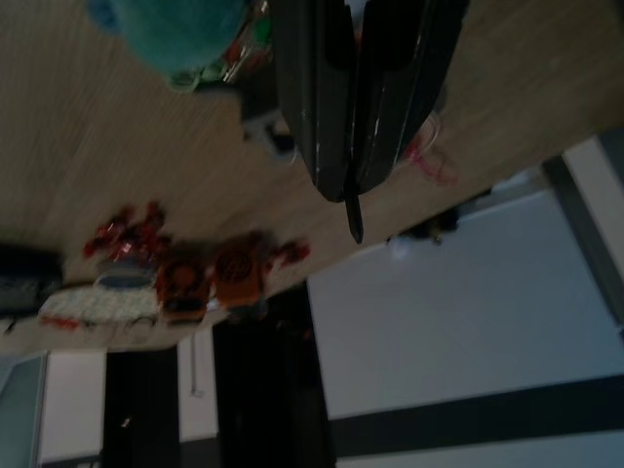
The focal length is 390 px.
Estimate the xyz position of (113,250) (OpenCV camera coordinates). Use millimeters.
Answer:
(-230, 13, 434)

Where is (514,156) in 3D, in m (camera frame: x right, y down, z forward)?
(0.211, -0.088, 0.406)

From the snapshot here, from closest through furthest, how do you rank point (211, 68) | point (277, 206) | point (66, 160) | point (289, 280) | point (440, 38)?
point (440, 38)
point (211, 68)
point (66, 160)
point (277, 206)
point (289, 280)

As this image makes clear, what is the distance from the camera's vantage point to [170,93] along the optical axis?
0.257m

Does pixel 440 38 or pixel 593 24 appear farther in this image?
pixel 593 24

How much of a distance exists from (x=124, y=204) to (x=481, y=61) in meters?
0.334

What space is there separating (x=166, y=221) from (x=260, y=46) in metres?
0.250

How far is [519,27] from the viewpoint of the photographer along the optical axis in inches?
9.82

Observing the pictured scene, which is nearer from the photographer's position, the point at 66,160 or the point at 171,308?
the point at 66,160

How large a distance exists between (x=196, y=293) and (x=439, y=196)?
0.322 meters

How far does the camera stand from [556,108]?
34.0 cm

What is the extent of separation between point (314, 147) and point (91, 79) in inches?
8.90

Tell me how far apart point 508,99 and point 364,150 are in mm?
297

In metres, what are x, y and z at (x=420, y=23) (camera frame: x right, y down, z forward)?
(0.017, -0.035, 0.062)

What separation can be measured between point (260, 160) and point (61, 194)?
18.2cm

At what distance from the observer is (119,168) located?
32.2 cm

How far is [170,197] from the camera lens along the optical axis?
37.5cm

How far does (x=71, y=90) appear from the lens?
0.242 metres

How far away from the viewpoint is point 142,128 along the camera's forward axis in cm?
28.4

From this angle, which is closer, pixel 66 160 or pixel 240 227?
pixel 66 160

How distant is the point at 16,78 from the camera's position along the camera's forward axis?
22.8cm

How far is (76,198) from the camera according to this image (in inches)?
13.79

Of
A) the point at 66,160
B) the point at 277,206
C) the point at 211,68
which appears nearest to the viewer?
the point at 211,68
